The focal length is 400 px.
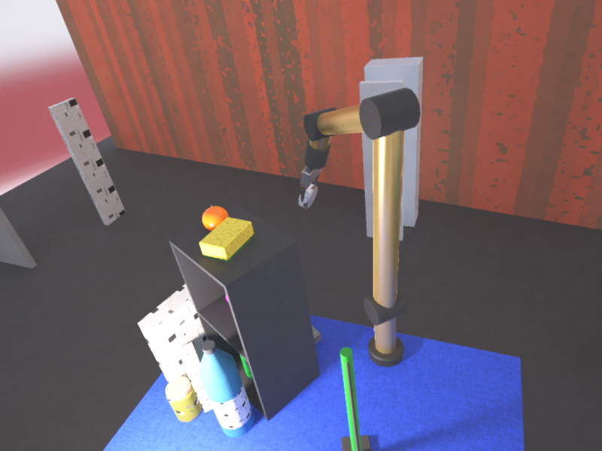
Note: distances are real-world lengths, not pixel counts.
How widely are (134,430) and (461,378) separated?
90.9 centimetres

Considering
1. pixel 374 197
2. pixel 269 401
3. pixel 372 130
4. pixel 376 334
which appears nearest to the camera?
pixel 372 130

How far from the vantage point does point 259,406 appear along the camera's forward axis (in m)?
1.11

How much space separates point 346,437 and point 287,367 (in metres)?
0.22

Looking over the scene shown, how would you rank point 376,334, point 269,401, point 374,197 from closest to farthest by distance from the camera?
point 374,197 < point 269,401 < point 376,334

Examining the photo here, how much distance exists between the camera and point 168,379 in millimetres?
1156

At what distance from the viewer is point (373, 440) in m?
1.00

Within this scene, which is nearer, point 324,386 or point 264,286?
point 264,286

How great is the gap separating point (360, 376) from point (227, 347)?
0.41 meters

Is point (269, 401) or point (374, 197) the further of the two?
point (269, 401)

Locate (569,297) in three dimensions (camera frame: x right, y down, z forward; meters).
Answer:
(1.574, 0.422, 2.366)

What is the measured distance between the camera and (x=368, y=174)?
2.81m

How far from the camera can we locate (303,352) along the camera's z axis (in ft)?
3.53

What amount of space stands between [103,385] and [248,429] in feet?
5.29

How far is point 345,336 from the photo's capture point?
1279 mm

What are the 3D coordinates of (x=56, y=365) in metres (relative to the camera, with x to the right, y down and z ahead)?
(-1.489, 0.853, 2.453)

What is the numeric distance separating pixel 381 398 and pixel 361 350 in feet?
0.55

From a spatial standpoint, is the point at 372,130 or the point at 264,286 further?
the point at 264,286

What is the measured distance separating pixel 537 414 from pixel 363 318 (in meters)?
0.97

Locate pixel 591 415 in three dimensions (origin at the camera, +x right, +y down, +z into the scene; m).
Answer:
(1.292, 0.847, 1.797)

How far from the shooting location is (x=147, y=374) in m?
2.31

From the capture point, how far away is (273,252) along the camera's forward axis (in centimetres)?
88.0

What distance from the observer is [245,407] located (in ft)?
3.37
